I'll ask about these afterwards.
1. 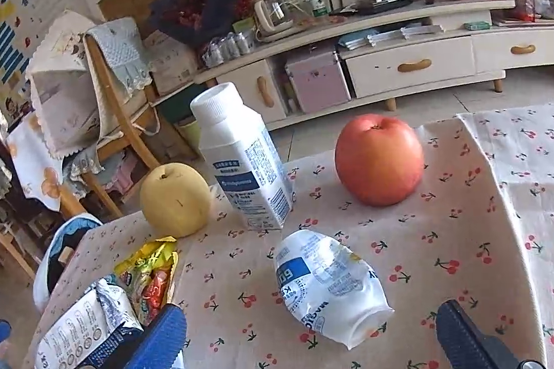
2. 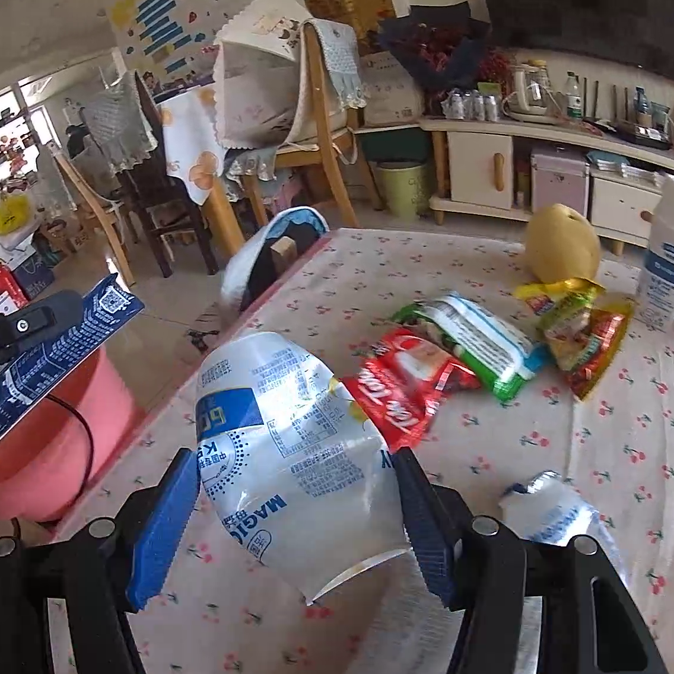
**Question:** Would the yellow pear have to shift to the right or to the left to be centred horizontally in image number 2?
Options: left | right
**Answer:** left

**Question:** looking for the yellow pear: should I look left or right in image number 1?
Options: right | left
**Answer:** left

